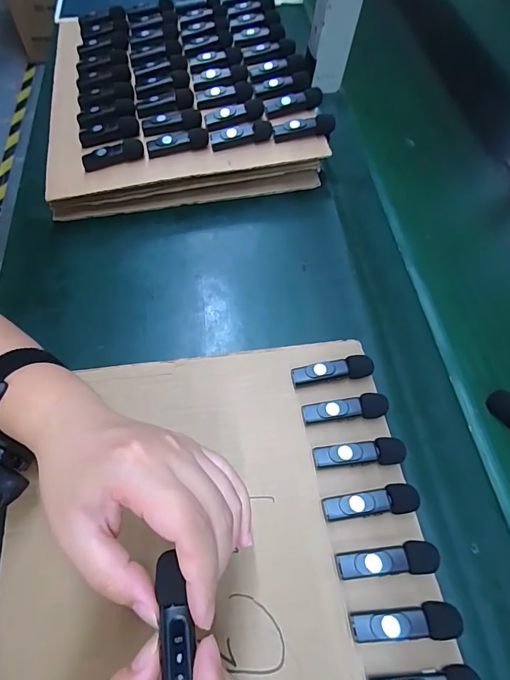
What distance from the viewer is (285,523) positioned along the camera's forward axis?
0.954 feet

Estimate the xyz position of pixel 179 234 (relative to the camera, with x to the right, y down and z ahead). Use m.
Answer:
(-0.085, -0.118, 0.422)

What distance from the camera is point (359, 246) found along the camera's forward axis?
0.412 metres

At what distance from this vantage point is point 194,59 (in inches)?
18.03

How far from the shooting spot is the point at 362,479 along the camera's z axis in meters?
0.303

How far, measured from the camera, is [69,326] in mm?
359

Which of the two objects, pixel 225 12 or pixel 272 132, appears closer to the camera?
pixel 272 132

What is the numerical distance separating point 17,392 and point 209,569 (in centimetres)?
16.5

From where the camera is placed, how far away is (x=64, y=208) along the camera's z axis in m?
0.402

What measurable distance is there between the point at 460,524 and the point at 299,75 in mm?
462

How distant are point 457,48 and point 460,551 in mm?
916

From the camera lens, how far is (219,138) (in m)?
0.398

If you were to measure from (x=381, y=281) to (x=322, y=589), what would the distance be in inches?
10.61

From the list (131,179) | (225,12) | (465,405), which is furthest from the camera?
(225,12)

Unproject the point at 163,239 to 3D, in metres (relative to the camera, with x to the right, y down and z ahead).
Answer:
(-0.101, -0.111, 0.417)

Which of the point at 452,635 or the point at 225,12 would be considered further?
the point at 225,12

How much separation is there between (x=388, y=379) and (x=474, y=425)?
0.259ft

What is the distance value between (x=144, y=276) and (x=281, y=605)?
11.80 inches

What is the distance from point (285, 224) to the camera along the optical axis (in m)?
0.423

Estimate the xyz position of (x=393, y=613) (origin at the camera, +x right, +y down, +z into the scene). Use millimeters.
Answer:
(84, 167, 257)

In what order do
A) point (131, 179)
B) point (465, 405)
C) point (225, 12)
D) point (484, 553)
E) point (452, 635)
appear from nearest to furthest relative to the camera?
point (452, 635)
point (484, 553)
point (465, 405)
point (131, 179)
point (225, 12)

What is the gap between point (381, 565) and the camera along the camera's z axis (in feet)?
0.875

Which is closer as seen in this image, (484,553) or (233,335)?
(484,553)
